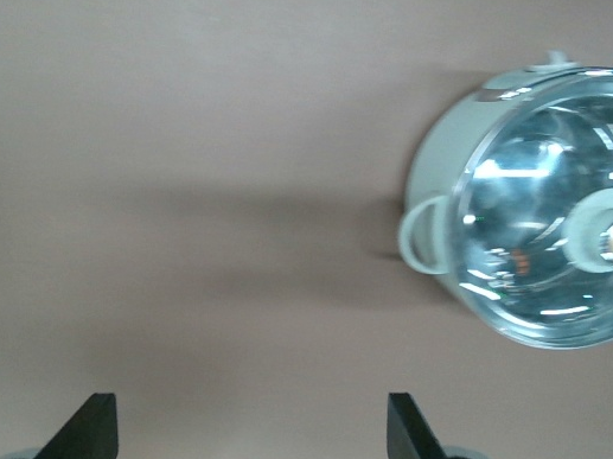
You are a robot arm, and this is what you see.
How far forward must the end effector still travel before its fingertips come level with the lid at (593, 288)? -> 26.1 cm
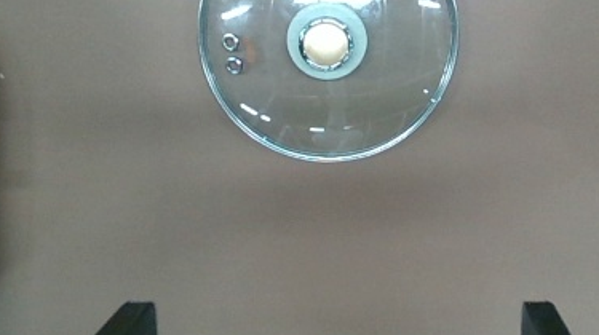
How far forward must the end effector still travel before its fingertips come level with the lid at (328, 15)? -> 39.0 cm
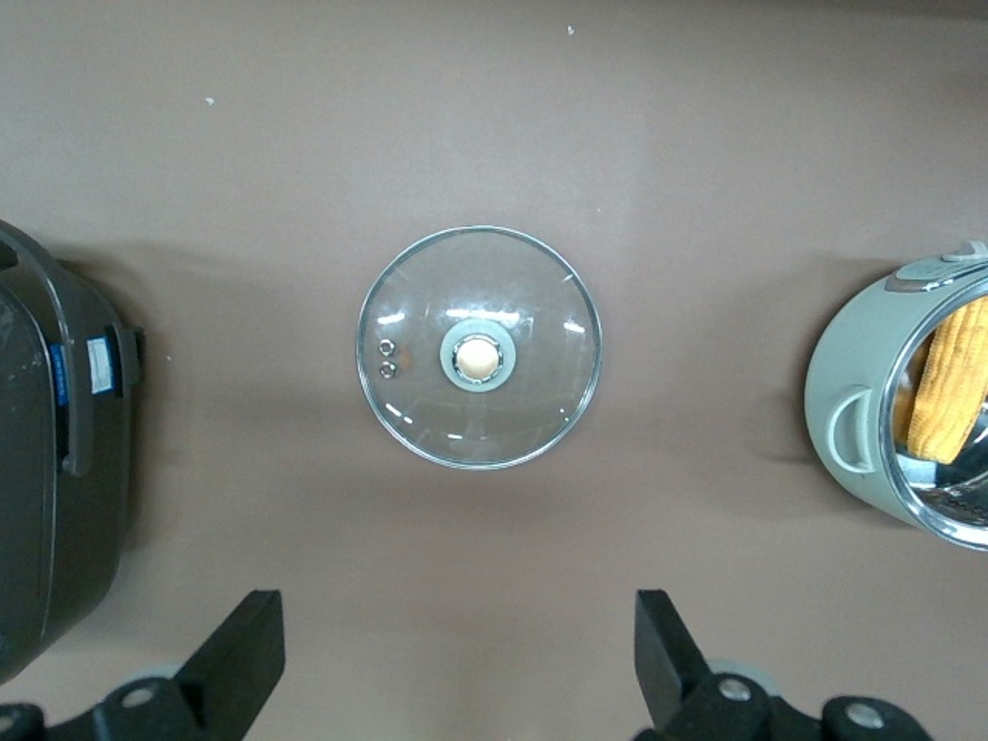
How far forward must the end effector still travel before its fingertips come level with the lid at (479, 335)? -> 40.0 cm
